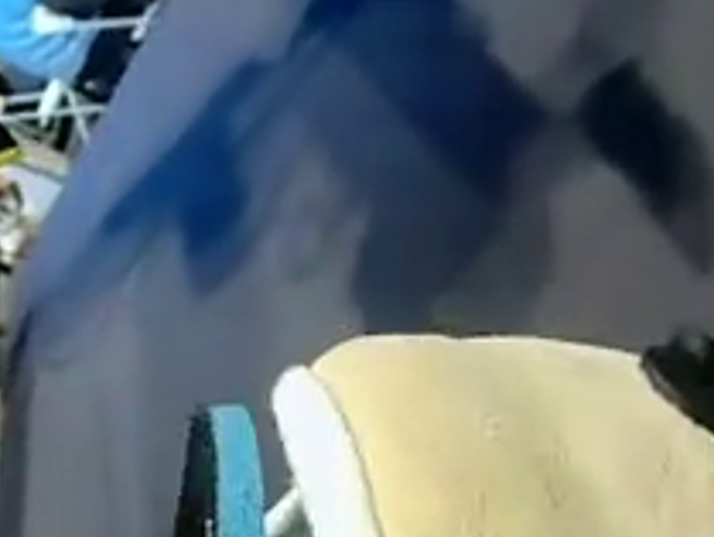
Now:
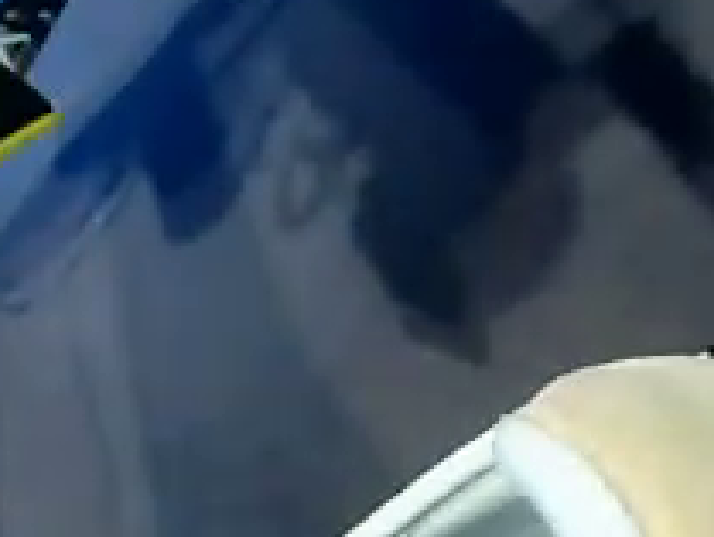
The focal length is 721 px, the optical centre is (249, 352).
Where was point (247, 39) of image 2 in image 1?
[275, 103]
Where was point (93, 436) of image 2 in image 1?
[111, 484]
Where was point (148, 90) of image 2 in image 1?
[187, 154]
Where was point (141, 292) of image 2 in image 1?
[164, 347]
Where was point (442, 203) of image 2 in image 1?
[429, 257]
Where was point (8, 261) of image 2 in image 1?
[54, 317]
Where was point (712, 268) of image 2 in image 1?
[678, 309]
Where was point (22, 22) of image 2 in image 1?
[99, 92]
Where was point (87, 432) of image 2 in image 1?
[105, 481]
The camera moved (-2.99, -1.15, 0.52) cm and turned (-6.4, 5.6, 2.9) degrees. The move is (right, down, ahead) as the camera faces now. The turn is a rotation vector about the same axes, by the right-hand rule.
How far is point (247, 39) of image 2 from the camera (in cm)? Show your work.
In image 1: (275, 103)
Lens distortion: too large to triangulate
Depth by eye ≈ 36.5 cm
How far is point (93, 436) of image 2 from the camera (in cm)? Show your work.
In image 1: (111, 484)
Lens distortion: small
With the camera's turn undone = (111, 484) rotated by (6.4, -5.6, -2.9) degrees = (44, 413)
Disparity in x = 44 - 93 = -49 px
Pixels from centre = 44 - 249 = -205 px
Depth = (focal length · move right - pixels from centre · move ahead) / disparity = (721 · (-2.99) - (-205) · 0.52) / (-49) = (-2155.79 - (-106.6)) / (-49) = -2049.19 / (-49) = 41.8 cm
